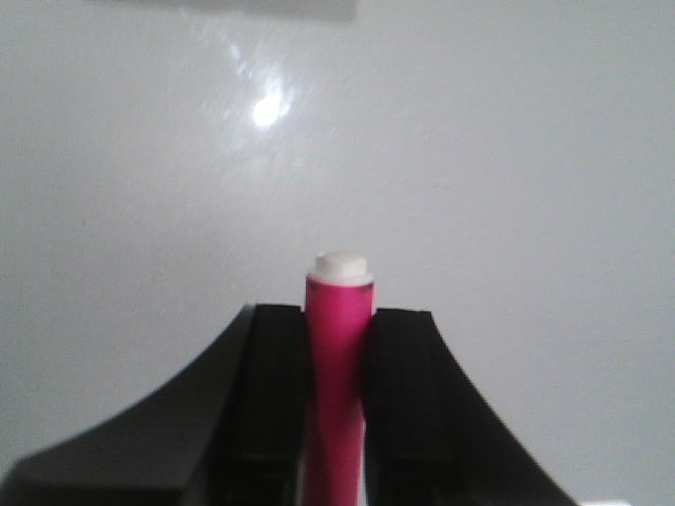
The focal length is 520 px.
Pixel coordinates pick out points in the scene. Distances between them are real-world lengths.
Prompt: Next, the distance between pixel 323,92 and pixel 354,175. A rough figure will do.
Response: 5cm

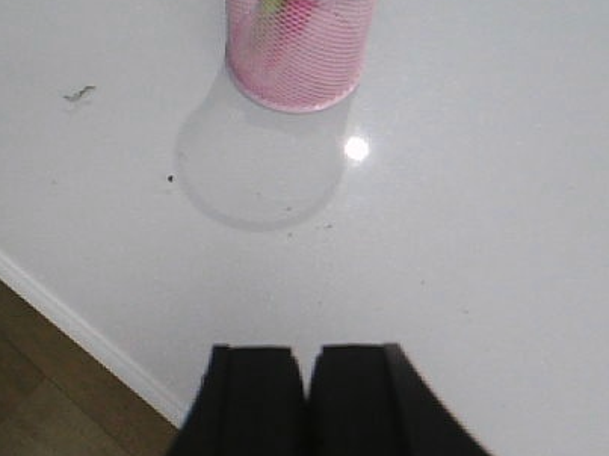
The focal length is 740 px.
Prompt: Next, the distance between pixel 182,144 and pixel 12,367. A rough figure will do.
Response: 85cm

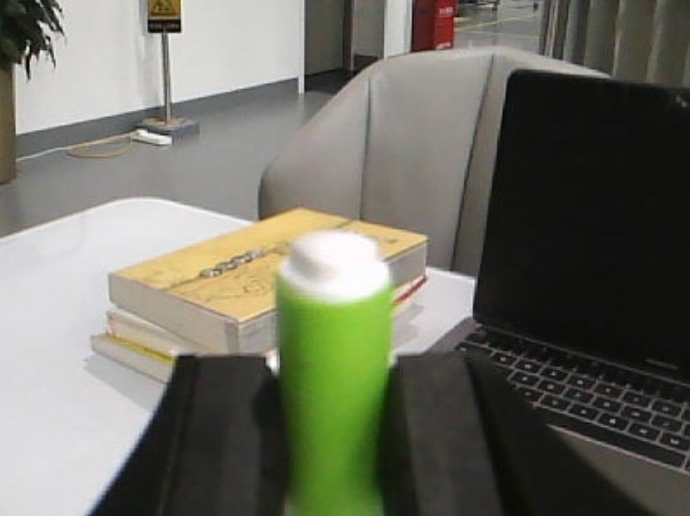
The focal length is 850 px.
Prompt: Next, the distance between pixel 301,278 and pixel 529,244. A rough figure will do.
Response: 57cm

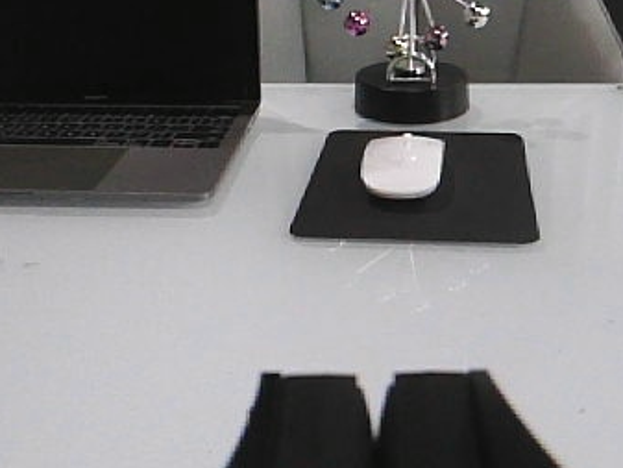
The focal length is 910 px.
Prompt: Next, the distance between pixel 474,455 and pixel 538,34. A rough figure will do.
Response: 92cm

